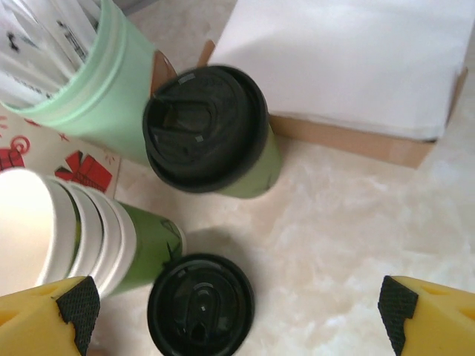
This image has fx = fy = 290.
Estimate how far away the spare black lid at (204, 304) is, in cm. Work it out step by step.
Actual size ~ 9.0 cm
Opposite edges: (148, 304), (254, 304)
Size in pixels = 254 - 148 = 106 px
Distance from the camera = focal length * actual size / size in pixels = 290 * 9.0 / 106 = 24.6 cm
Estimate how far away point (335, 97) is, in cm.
23.3
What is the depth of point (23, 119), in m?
0.249
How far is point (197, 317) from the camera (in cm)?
24.7
